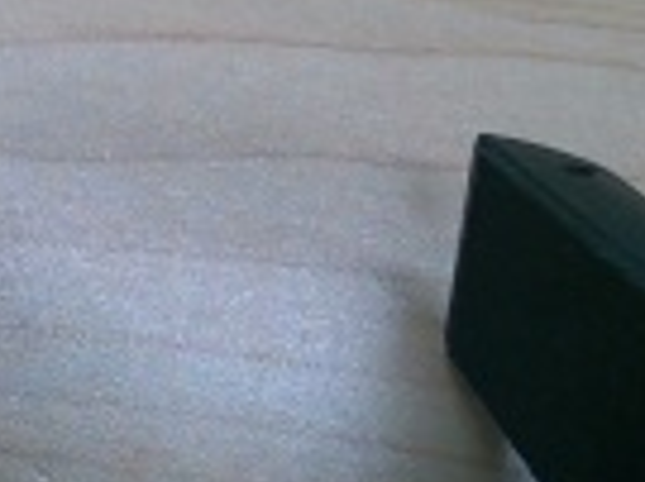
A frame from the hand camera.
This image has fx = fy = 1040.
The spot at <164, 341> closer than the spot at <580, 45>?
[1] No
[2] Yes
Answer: 2
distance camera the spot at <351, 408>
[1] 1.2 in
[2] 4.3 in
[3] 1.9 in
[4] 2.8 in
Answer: 2
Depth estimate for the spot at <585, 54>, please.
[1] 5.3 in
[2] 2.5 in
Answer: 1
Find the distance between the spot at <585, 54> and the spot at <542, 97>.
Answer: 0.4 in
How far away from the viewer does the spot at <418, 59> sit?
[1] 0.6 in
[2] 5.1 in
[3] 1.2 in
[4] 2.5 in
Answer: 2
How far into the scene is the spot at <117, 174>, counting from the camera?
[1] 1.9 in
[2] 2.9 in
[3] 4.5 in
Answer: 3
